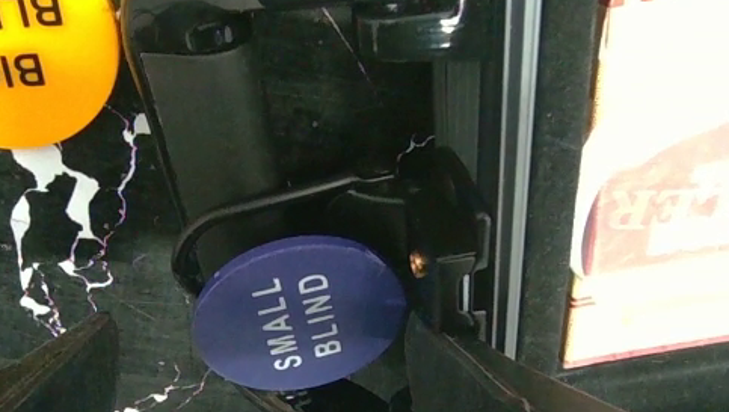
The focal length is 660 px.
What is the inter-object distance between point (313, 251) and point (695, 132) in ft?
0.240

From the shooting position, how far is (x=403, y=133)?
158 millimetres

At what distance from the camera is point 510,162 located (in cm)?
10.5

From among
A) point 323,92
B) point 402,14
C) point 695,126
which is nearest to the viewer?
point 402,14

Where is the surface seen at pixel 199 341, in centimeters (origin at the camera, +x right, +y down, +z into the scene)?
(-3.6, 3.0, 14.0)

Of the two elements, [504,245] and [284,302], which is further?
[284,302]

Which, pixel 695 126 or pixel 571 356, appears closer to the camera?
pixel 695 126

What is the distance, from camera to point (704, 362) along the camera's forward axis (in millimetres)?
208

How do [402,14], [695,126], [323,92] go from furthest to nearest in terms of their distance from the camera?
[323,92] > [695,126] > [402,14]

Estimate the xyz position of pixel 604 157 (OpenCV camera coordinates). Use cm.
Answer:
(4.3, -0.9, 12.7)

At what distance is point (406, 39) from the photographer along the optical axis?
0.099m

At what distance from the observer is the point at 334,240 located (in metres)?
0.134

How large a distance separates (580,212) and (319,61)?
0.202 ft

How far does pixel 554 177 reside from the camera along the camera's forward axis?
0.393ft

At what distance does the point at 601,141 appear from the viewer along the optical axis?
0.125m

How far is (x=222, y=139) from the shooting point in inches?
4.97

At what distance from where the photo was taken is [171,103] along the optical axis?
123 mm

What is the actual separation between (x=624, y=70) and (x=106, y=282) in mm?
128

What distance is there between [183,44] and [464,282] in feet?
0.217

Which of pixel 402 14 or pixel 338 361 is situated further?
pixel 338 361

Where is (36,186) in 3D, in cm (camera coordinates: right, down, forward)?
(-7.7, -0.5, 14.6)

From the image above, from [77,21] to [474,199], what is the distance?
0.084 m

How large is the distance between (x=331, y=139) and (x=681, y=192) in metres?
0.072
